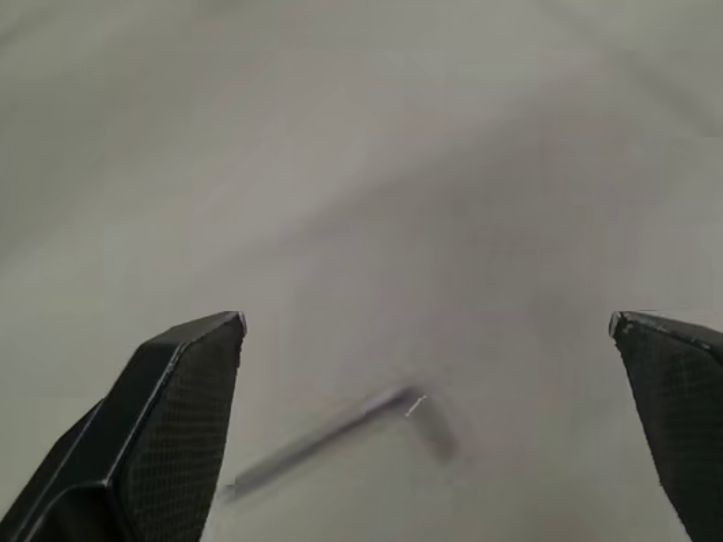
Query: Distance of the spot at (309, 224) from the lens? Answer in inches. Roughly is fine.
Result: about 8 inches
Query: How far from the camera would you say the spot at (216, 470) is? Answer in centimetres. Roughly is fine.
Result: about 8 centimetres
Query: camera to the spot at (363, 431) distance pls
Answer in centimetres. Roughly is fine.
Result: about 15 centimetres
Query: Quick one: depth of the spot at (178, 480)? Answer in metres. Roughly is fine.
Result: about 0.07 metres
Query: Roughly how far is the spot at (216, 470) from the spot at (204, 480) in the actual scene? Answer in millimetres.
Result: about 5 millimetres
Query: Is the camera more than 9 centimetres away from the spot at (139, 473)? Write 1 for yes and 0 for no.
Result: 0
